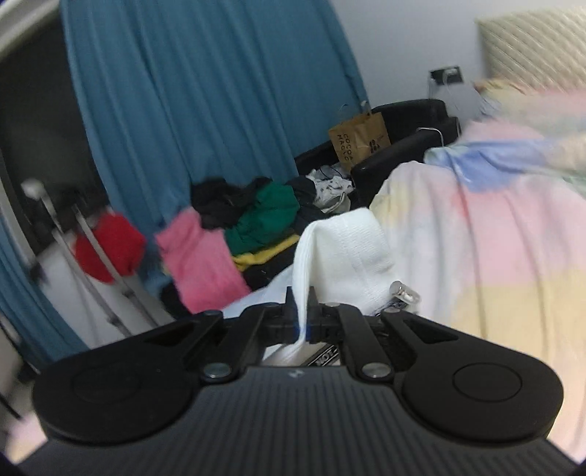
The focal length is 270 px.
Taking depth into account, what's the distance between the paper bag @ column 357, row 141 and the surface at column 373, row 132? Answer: 11.8 centimetres.
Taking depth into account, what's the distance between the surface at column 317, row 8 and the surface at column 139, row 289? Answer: 196.6 centimetres.
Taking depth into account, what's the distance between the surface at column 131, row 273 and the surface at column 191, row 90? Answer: 97.9 centimetres.
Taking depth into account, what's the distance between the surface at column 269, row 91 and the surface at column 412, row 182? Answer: 113.2 centimetres.
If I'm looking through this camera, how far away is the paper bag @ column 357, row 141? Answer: 126.7 centimetres.
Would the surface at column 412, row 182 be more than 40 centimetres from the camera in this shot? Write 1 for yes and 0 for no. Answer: 1
